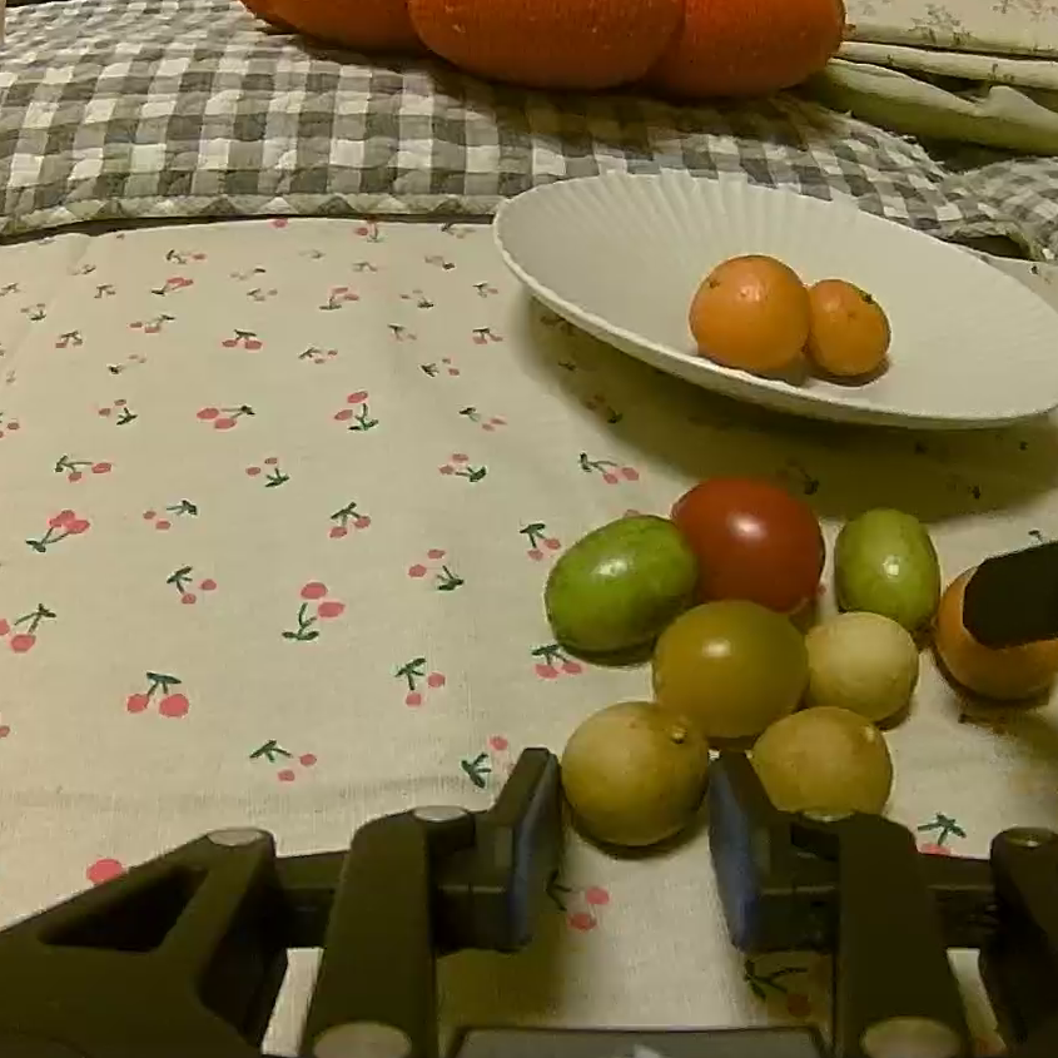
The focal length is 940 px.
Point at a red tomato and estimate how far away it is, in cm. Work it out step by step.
Location: (750, 544)
Opposite edges: (679, 531), (825, 555)
Size in the image = √((825 - 679)² + (555 - 531)²) = 148 px
Physical size ≈ 3.4 cm
Depth = focal length · physical size / size in the image = 940 · 3.4 / 148 = 21.6 cm
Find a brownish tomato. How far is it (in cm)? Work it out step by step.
Location: (731, 665)
Opposite edges: (652, 672), (808, 672)
Size in the image = 808 - 652 = 156 px
Physical size ≈ 3.1 cm
Depth = focal length · physical size / size in the image = 940 · 3.1 / 156 = 18.7 cm
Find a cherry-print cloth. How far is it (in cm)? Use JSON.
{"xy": [84, 525], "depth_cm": 20.6}
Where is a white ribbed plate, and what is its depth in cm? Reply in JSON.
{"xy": [632, 243], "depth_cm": 35.2}
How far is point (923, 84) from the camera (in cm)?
58.9
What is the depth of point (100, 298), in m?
0.30
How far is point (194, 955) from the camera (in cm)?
6.8
